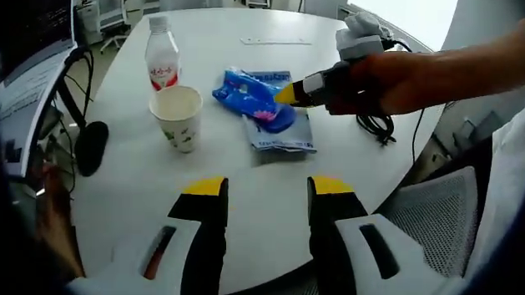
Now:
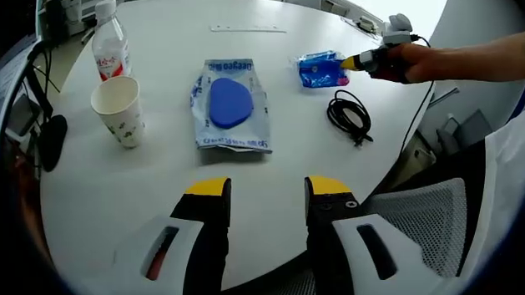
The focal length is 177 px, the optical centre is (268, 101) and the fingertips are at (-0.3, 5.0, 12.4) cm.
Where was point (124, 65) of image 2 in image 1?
[179, 75]
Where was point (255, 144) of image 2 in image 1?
[302, 145]
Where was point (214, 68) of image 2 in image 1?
[257, 80]
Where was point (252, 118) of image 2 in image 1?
[296, 123]
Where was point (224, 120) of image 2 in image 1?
[274, 125]
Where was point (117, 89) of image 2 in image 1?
[179, 97]
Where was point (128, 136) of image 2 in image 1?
[186, 141]
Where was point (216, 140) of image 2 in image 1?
[270, 143]
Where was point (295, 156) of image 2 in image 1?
[333, 155]
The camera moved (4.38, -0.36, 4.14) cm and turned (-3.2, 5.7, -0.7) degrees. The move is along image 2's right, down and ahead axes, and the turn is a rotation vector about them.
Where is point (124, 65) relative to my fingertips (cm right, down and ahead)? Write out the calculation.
Match in image 1: (179, 75)
Lens distortion: too large to triangulate
Estimated depth ≈ 18.0 cm
Right of the camera ≈ -19.9 cm
Down from the camera ≈ -4.9 cm
From the fingertips = (right, down, depth) − fingertips = (-19.9, -4.9, 18.0) − (-0.3, 5.0, 12.4) = (-19.6, -9.9, 5.6) cm
Would the fingertips close on that exact spot? no
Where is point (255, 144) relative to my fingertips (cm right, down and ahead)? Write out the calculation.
Match in image 1: (302, 145)
Lens distortion: too large to triangulate
Estimated depth ≈ 23.5 cm
Right of the camera = (x − centre x) × depth / focal length = (255 − 268) × 23.5 / 177 = -1.7 cm
Down from the camera = (y − centre y) × depth / focal length = (144 − 101) × 23.5 / 177 = 5.7 cm
From the fingertips = (right, down, depth) − fingertips = (-1.7, 5.7, 23.5) − (-0.3, 5.0, 12.4) = (-1.4, 0.7, 11.1) cm
Would the fingertips close on that exact spot? no
